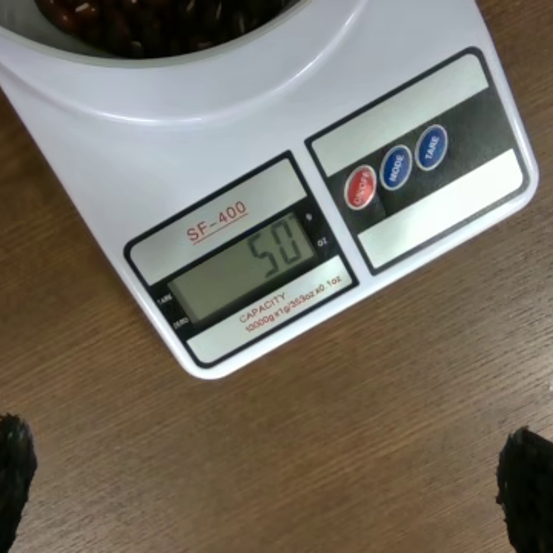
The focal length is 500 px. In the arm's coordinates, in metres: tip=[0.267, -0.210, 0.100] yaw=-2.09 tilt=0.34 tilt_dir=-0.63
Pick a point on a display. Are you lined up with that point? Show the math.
Display: at (272, 251)
Where the gripper would land: (263, 338)
Gap right in the image ~ 0.003 m
Gap up in the image ~ 0.033 m
Image right, in the arm's axes = (cos(yaw), sin(yaw)) = (cos(-2.09), sin(-2.09)) = (-0.496, -0.868)
Image up, in the arm's axes = (-sin(yaw), cos(yaw)) = (0.868, -0.496)
Move = gap right * image right + gap up * image up = 0.003 * (-0.496, -0.868) + 0.033 * (0.868, -0.496) = (0.027, -0.019) m
Goal = tip + move = (0.267, -0.210) + (0.027, -0.019) = (0.294, -0.229) m
Length of the move = sqrt(0.027**2 + (-0.019)**2) = 0.033 m
Lined up (within 0.02 m)? 0.033 >= 0.02, so no
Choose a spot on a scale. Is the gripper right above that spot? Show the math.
Scale: at (283, 162)
Where the gripper would land: (263, 338)
Gap right in the image ~ 0.006 m
Gap up in the image ~ 0.064 m
Image right, in the arm's axes = (cos(yaw), sin(yaw)) = (cos(-2.09), sin(-2.09)) = (-0.496, -0.868)
Image up, in the arm's axes = (-sin(yaw), cos(yaw)) = (0.868, -0.496)
Move = gap right * image right + gap up * image up = 0.006 * (-0.496, -0.868) + 0.064 * (0.868, -0.496) = (0.053, -0.037) m
Goal = tip + move = (0.267, -0.210) + (0.053, -0.037) = (0.320, -0.247) m
Length of the move = sqrt(0.053**2 + (-0.037)**2) = 0.065 m
Lined up (within 0.02 m)? 0.065 >= 0.02, so no
